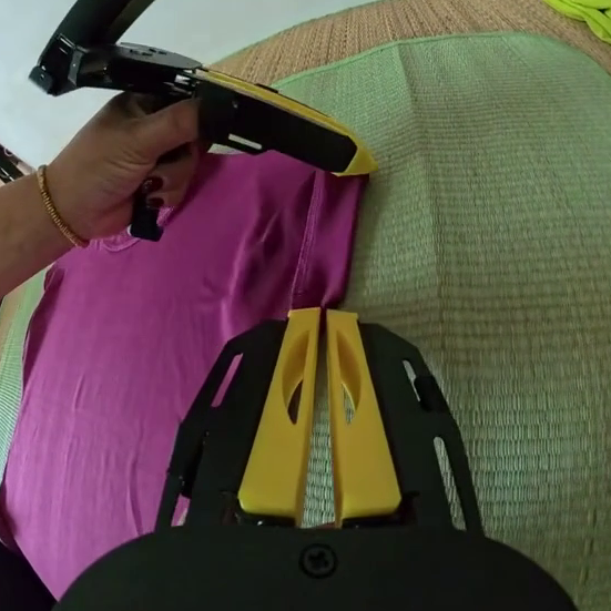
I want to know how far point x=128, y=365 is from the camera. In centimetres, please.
~26.6 centimetres
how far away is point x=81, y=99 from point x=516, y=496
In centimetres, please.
~112.2 centimetres
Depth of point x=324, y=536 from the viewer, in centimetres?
~4.6 centimetres
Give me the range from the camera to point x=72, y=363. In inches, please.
~12.9 inches
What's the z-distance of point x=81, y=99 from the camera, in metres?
~0.630 metres
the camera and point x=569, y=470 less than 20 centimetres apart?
Yes
